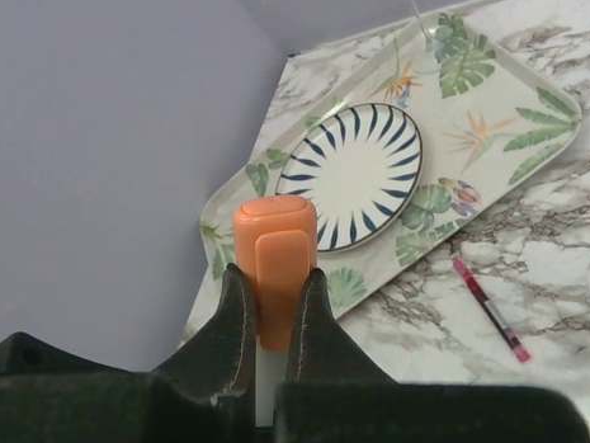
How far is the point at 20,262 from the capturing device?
554 mm

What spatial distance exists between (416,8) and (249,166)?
32.2 centimetres

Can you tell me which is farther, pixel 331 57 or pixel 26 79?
pixel 331 57

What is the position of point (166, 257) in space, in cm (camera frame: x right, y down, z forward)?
(-17.8, 4.9, 69.6)

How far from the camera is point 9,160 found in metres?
0.545

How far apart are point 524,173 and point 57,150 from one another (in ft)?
1.679

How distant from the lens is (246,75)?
80.8 centimetres

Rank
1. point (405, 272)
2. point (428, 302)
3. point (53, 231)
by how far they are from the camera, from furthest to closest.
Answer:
point (53, 231) → point (405, 272) → point (428, 302)

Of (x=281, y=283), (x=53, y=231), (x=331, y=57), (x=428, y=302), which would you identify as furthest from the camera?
(x=331, y=57)

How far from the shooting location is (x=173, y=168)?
0.703 metres

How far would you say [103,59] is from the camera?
62.5 centimetres

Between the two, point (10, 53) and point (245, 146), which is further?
point (245, 146)

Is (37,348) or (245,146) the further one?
(245,146)

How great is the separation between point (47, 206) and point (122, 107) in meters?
0.160

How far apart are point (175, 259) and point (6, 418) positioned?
2.272 ft

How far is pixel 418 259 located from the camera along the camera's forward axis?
489 millimetres

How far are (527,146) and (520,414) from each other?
0.511 m

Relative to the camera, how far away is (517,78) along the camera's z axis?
0.532 meters

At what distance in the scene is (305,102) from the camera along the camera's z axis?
0.750 m

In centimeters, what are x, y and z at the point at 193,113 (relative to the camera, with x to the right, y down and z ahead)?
(-14.8, -15.7, 73.0)

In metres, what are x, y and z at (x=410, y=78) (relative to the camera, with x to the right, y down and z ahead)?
(0.147, -0.182, 0.629)

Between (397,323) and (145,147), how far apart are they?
0.404 meters

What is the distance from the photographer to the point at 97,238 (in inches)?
24.41
